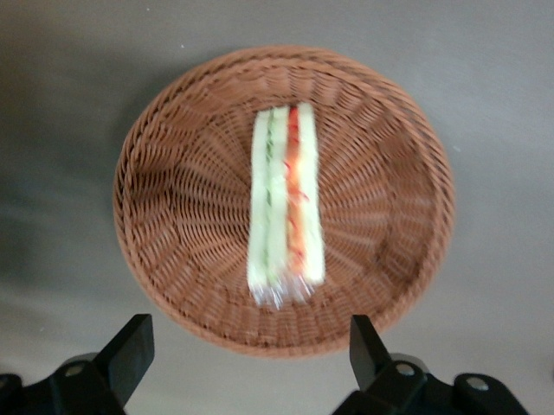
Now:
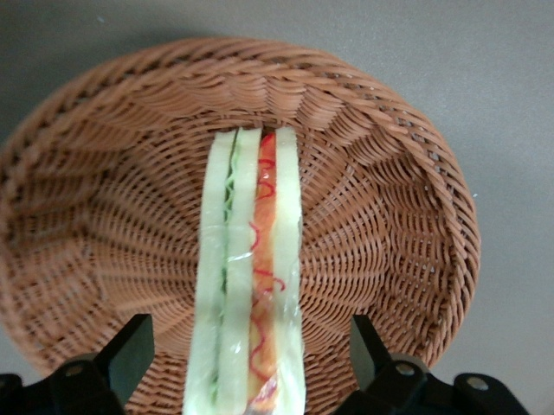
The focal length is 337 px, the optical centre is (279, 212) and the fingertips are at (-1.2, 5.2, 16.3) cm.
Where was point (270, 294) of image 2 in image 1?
[299, 203]
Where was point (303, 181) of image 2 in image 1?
[320, 142]
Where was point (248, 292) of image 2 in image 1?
[284, 201]
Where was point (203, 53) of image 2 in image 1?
[250, 56]
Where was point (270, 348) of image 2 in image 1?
[299, 233]
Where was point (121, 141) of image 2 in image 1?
[196, 123]
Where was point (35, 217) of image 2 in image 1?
[144, 176]
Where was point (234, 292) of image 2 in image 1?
[275, 203]
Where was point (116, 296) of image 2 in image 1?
[191, 241]
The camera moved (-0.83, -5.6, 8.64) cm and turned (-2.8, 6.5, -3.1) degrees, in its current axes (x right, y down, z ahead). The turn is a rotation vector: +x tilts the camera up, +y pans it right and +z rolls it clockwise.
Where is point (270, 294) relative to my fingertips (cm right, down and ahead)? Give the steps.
Match in image 1: (299, 203)
Lens distortion: small
With the camera's turn undone = (299, 203) rotated by (2.8, -6.5, 3.1) degrees = (262, 187)
Disparity in y = 187 - 294 = -107 px
Pixels from centre = 187 - 212 = -25 px
Depth = (focal length * move down - pixels from centre * move ahead) / disparity = (337 * (-5.6) - (-25) * 8.64) / (-107) = (-1887.2 - (-216)) / (-107) = -1671.2 / (-107) = 15.6 cm
Right of the camera = (x - centre x) * depth / focal length = (270 - 279) * 15.6 / 337 = -0.4 cm
Down from the camera = (y - centre y) * depth / focal length = (294 - 212) * 15.6 / 337 = 3.8 cm
Offset = (right, down, depth) - fingertips = (-0.4, 3.8, 15.6) - (-1.2, 5.2, 16.3) = (0.8, -1.4, -0.7) cm
Is that point where the fingertips would close? maybe
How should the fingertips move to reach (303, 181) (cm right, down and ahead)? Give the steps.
Match in image 1: (320, 142)
Lens distortion: small
With the camera's turn undone = (320, 142) rotated by (2.8, -6.5, 3.1) degrees = (286, 127)
Disparity in y = 127 - 181 = -54 px
Pixels from centre = 127 - 212 = -85 px
Depth = (focal length * move down - pixels from centre * move ahead) / disparity = (337 * (-5.6) - (-85) * 8.64) / (-54) = (-1887.2 - (-734.4)) / (-54) = -1152.8 / (-54) = 21.3 cm
Right of the camera = (x - centre x) * depth / focal length = (303 - 279) * 21.3 / 337 = 1.5 cm
Down from the camera = (y - centre y) * depth / focal length = (181 - 212) * 21.3 / 337 = -2.0 cm
Offset = (right, down, depth) - fingertips = (1.5, -2.0, 21.3) - (-1.2, 5.2, 16.3) = (2.7, -7.2, 5.0) cm
Is that point where the fingertips would close? no
